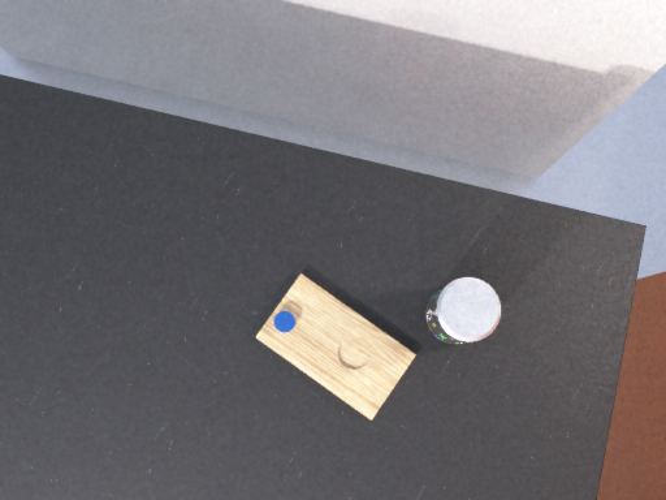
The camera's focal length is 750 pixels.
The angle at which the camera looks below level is 81°.
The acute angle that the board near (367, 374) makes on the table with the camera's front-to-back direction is 55°.
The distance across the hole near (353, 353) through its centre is 4.1 cm.
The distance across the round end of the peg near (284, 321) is 2.7 cm.
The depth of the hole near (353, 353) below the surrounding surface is 0.3 cm.
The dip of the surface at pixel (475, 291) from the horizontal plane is 0°.
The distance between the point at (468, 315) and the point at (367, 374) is 16.5 cm.
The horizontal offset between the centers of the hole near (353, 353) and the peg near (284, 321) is 9.6 cm.
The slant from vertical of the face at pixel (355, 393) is 90°.
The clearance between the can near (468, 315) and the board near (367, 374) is 3.5 cm.
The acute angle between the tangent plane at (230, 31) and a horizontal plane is 90°.
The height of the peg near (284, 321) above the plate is 1.1 cm.
